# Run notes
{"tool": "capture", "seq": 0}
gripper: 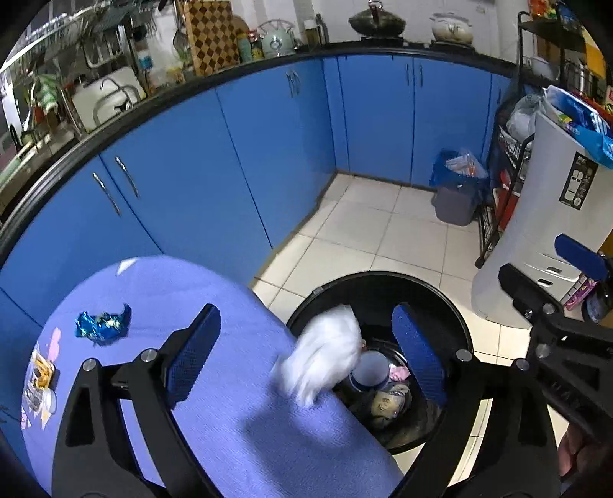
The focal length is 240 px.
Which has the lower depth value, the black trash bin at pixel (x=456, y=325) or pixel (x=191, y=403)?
pixel (x=191, y=403)

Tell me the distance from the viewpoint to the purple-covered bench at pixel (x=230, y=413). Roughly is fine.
0.14m

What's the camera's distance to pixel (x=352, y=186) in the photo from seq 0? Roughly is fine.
1.36m

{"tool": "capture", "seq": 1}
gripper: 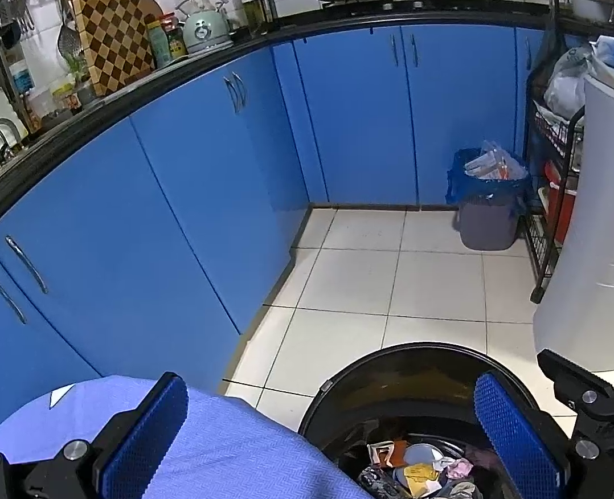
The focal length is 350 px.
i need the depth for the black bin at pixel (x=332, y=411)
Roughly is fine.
0.32m

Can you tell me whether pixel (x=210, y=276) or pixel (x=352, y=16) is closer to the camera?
pixel (x=210, y=276)

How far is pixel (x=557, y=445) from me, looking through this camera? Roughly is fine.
0.06m

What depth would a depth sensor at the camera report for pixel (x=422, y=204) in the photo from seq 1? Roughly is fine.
1.37m

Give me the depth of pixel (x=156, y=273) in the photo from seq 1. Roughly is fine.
0.71m

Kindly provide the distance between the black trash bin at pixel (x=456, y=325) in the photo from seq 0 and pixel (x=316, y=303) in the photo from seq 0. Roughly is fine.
0.18m

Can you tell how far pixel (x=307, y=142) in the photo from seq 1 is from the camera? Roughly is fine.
1.35m

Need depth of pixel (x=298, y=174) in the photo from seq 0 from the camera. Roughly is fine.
1.04m

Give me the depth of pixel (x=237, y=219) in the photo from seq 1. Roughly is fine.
1.00m

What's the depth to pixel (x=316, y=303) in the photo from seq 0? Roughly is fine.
0.29m

